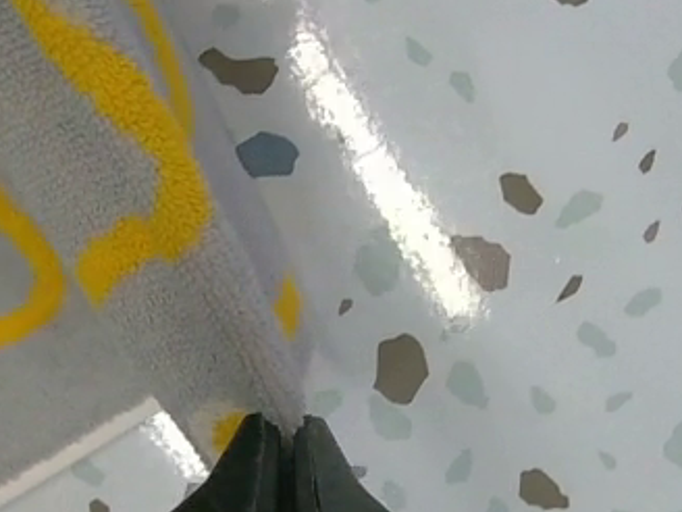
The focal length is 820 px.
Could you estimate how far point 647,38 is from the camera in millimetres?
220

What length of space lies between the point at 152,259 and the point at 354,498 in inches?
2.32

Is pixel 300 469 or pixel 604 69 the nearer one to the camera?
pixel 300 469

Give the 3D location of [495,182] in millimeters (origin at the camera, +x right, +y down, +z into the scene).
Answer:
(41, -19, 224)

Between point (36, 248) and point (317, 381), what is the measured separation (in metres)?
0.08

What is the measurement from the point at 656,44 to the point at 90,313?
163 millimetres

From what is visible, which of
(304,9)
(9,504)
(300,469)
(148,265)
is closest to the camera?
(300,469)

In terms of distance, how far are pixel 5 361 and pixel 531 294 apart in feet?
0.48

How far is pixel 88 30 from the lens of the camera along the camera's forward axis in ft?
0.44

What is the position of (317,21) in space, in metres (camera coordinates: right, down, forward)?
(-0.006, -0.057, 0.208)

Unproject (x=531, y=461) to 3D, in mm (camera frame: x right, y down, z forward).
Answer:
(58, 62, 247)

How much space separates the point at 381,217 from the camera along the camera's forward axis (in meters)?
0.22

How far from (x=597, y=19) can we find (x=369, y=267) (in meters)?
0.09

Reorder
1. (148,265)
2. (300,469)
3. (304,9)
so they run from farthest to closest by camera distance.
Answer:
(304,9) > (148,265) > (300,469)

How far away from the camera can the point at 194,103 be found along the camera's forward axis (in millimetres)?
203

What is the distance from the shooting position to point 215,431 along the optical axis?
0.15 metres

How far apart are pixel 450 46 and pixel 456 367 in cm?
8.7

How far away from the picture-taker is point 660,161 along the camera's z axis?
0.23m

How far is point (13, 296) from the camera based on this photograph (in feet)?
0.69

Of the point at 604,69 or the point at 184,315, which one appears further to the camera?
the point at 604,69

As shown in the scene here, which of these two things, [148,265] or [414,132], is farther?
[414,132]

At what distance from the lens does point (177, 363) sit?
5.62 inches

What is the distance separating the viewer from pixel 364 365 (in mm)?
232
